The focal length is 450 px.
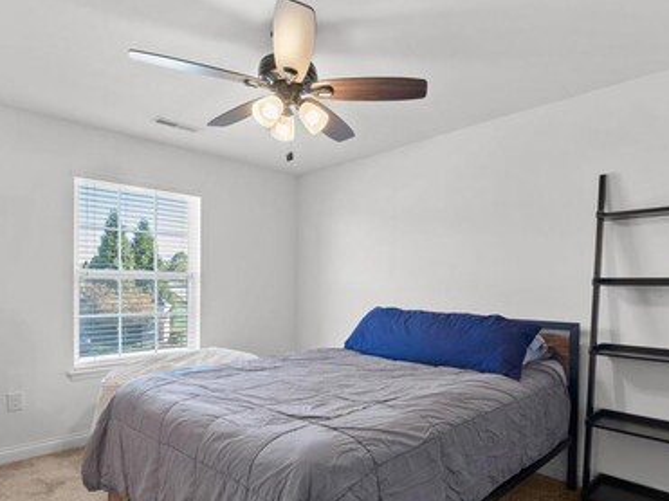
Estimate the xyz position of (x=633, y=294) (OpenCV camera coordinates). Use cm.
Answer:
(176, 26, 250)

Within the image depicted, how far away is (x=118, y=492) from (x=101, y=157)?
8.47 feet

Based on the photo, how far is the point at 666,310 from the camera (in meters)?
2.36

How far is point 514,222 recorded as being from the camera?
3.13m

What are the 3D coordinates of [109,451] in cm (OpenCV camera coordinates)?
(-101, 92, 208)

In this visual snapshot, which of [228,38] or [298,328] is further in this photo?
[298,328]

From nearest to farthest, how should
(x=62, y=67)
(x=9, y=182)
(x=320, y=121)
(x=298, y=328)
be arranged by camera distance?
(x=320, y=121), (x=62, y=67), (x=9, y=182), (x=298, y=328)

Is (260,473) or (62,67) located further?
(62,67)

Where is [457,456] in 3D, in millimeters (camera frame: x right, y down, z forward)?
(469, 788, 1621)

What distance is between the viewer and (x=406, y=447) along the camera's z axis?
1448 millimetres

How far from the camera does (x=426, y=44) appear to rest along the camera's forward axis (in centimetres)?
233

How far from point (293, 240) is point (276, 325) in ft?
3.02

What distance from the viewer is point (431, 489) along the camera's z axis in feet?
4.85

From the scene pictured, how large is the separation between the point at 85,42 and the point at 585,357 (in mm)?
3263

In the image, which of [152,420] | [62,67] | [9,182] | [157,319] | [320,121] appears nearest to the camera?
[152,420]

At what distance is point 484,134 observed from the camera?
11.0 feet

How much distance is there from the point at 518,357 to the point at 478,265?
1042mm

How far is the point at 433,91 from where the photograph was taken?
2.88 metres

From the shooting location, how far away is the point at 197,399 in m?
1.87

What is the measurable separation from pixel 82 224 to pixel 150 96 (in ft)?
4.00

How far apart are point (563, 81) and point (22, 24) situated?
2.81m

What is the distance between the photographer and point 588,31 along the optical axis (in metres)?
2.17
